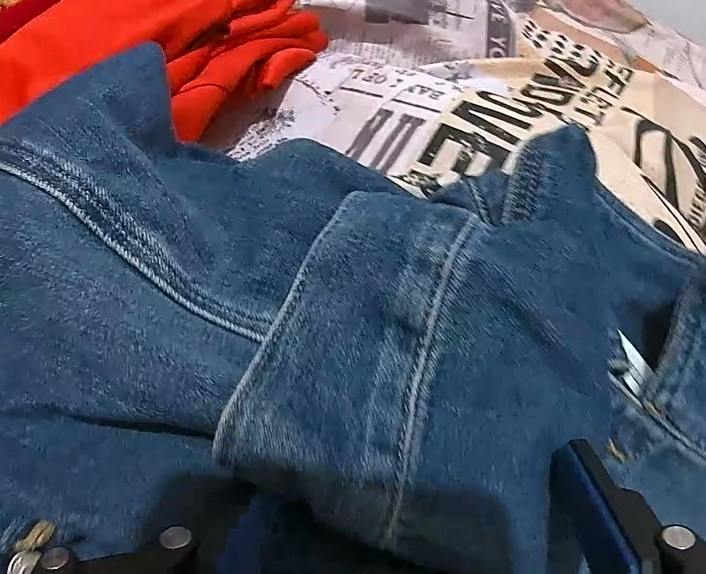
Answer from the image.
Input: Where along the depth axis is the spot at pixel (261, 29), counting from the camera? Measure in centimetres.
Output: 25.0 centimeters.
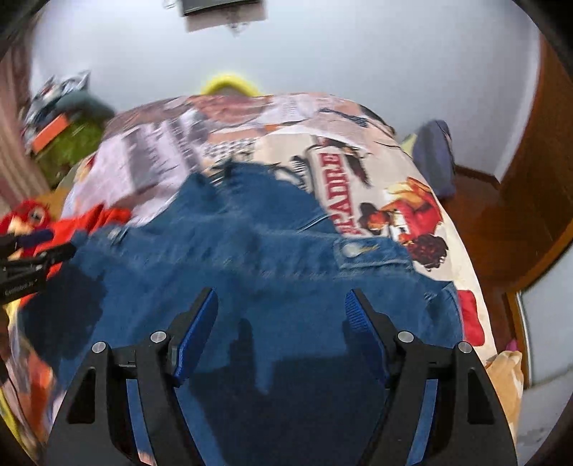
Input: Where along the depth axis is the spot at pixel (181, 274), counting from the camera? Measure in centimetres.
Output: 18.1 centimeters.
